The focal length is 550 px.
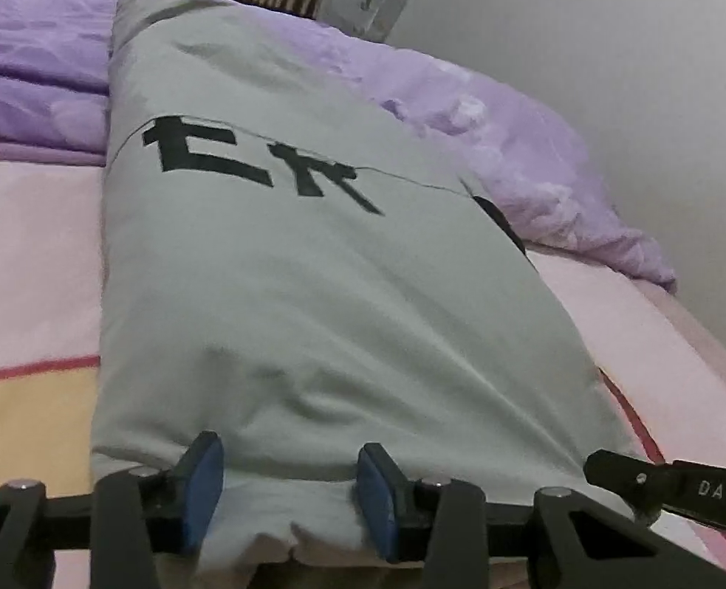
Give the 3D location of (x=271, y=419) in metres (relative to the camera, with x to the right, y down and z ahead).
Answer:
(-0.026, 0.036, 0.152)

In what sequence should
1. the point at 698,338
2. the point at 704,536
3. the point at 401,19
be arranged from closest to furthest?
the point at 704,536, the point at 698,338, the point at 401,19

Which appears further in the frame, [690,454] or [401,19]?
[401,19]

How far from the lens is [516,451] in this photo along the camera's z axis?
205mm

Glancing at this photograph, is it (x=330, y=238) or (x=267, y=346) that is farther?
(x=330, y=238)

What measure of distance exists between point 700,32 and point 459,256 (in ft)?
4.83

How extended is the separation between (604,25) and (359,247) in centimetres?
165.5

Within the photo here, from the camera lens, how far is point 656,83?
51.87 inches

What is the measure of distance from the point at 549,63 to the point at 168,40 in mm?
1614

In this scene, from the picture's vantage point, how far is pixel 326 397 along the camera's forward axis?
16.5cm

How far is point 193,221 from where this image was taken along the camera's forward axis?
0.19m

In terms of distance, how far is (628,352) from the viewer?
1.488ft

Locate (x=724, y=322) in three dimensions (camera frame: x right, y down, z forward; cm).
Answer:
(91.1, 5.7, 115.3)

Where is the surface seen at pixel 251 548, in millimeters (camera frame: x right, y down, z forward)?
(-26, 61, 120)

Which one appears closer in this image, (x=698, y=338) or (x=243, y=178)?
(x=243, y=178)

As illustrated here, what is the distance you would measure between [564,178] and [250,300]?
70.1 centimetres

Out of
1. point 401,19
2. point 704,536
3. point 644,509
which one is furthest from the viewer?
point 401,19

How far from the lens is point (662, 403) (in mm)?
401

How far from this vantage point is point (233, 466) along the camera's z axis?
14.1 centimetres

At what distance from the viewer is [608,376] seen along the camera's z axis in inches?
15.51

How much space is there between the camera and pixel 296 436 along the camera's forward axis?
0.498 ft

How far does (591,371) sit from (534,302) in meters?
0.05

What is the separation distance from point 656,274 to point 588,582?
2.623ft
